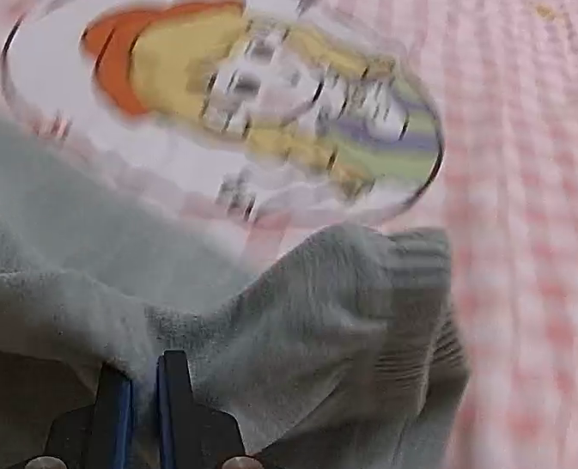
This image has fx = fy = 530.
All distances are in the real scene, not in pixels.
range the point at (138, 53) to the point at (301, 136): 134 millimeters
range the point at (389, 335) to the point at (535, 51): 487 millimeters
range the point at (518, 162) to the point at (16, 50): 376 millimeters
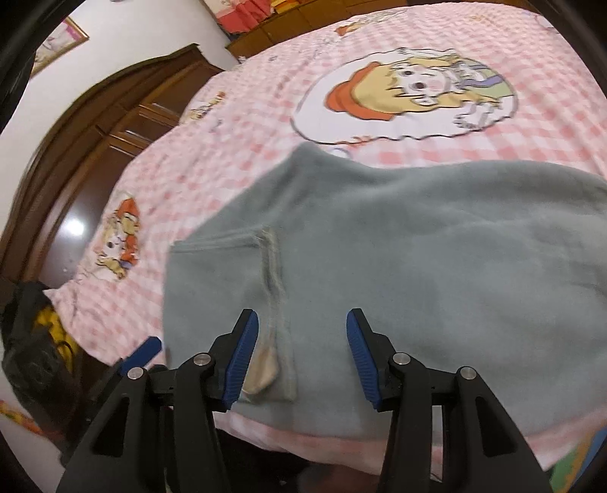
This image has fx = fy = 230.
range the point at (182, 222) to the point at (327, 193): 256 millimeters
range the point at (405, 253) to the point at (177, 212): 354 millimeters
range the point at (401, 83) to the point at (138, 107): 1240 millimeters
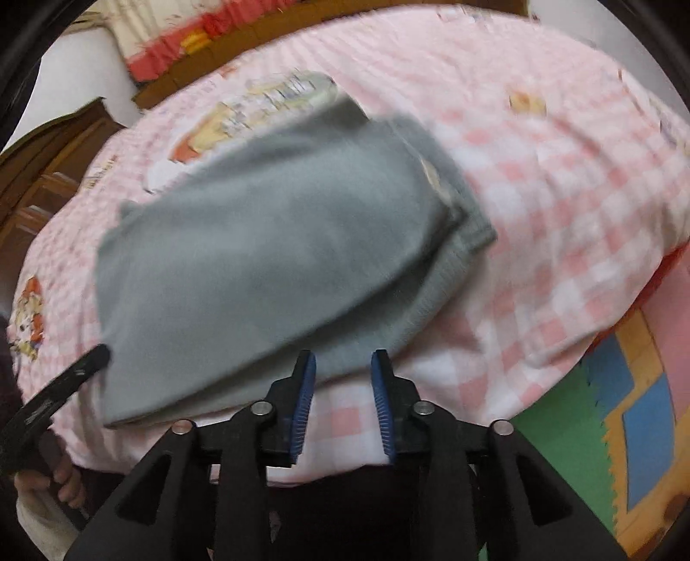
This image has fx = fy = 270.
range the point at (427, 454) to the point at (399, 242): 86 millimeters
range the point at (334, 485) to the point at (400, 206): 148 millimeters
range the point at (234, 325) to the point at (197, 219): 91 millimeters
